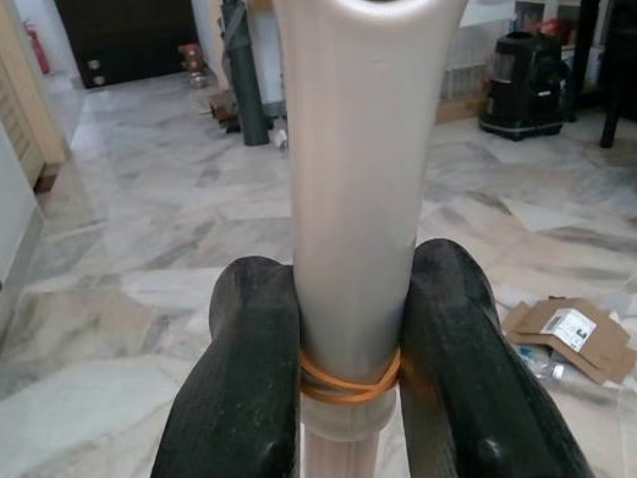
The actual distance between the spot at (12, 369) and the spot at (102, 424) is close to 350 mm.
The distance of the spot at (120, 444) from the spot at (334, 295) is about 1083 mm.
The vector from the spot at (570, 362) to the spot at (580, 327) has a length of 84 mm.
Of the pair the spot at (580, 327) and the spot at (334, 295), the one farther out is the spot at (580, 327).
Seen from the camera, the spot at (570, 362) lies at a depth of 1039 mm.
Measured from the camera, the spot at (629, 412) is 954 mm away.
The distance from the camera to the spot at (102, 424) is 1043 mm.
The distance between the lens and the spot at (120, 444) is 995 mm.
